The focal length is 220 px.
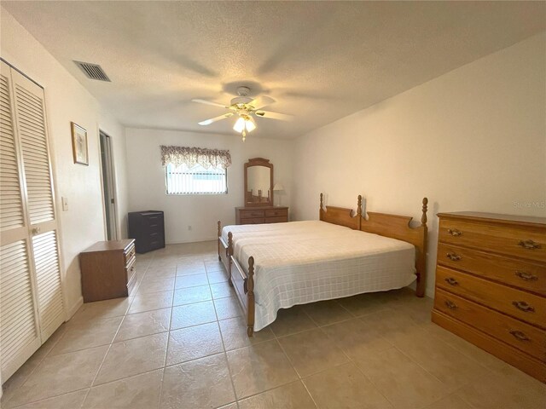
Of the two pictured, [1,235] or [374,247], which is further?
[374,247]

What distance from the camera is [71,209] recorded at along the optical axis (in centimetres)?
226

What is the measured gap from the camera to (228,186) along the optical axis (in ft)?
17.3

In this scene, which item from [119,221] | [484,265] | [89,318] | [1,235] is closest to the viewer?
[1,235]

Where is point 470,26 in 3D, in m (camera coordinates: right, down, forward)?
(1.48, -1.33, 1.64)

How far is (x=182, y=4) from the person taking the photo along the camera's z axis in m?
1.43

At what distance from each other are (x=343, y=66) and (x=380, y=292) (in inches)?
102

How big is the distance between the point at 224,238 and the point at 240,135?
279cm

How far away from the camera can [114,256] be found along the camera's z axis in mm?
2508

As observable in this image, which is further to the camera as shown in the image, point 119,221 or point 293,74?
point 119,221

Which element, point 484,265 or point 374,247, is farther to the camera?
point 374,247

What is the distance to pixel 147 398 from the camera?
53.0 inches

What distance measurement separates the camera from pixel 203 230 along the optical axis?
5188 millimetres

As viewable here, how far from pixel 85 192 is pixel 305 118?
3.38 m

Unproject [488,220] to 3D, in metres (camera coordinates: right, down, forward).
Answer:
(1.64, 0.12, 1.67)

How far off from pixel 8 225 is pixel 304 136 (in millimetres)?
4811

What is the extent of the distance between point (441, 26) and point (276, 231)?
269 centimetres

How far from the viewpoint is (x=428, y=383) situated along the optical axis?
1.45m

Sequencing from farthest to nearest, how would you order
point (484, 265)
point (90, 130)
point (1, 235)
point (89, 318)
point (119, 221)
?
point (119, 221) > point (90, 130) > point (89, 318) > point (484, 265) > point (1, 235)

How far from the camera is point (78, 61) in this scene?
208 centimetres

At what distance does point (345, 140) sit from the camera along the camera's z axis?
3873 mm

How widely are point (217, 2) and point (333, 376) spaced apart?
2.61m

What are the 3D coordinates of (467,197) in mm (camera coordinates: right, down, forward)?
(1961, -73, 2217)
